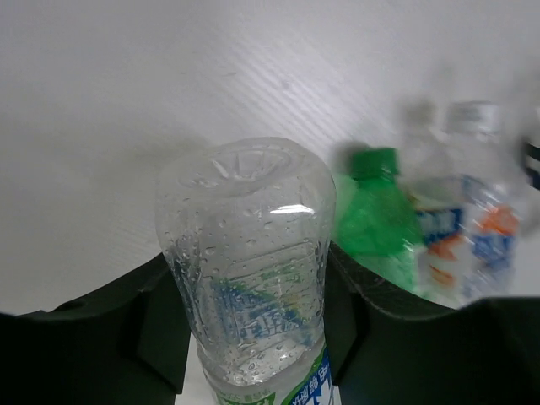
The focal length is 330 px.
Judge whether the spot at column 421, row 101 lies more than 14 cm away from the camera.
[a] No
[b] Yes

[b]

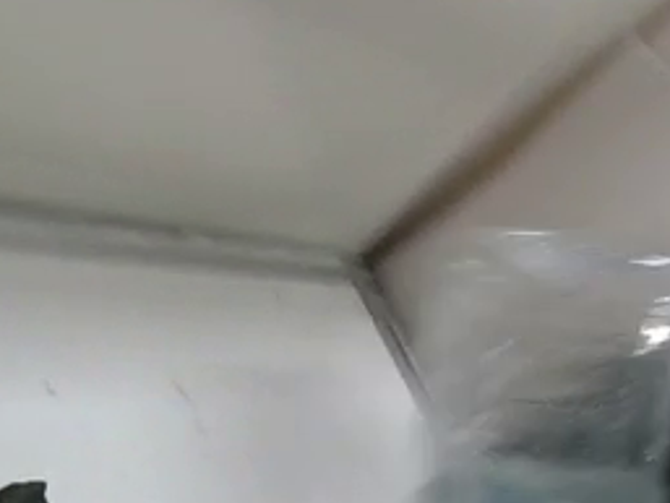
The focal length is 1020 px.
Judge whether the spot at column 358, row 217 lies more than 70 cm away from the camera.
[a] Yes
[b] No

[a]

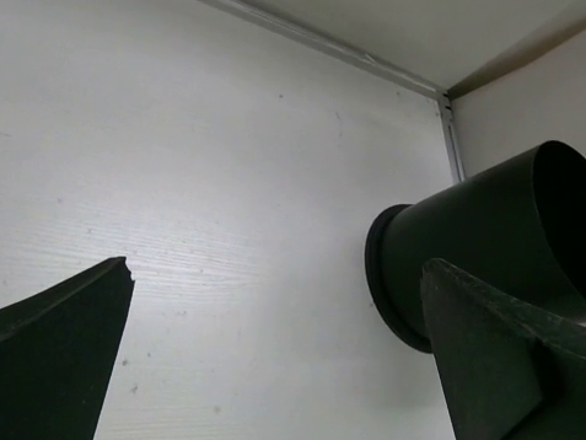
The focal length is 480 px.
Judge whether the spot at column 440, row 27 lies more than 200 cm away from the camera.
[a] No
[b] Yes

[a]

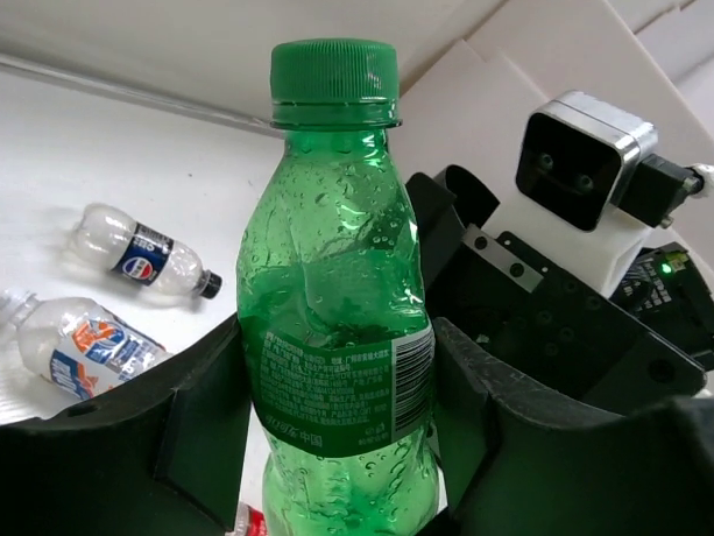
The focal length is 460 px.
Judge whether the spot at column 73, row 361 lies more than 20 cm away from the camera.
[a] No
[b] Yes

[b]

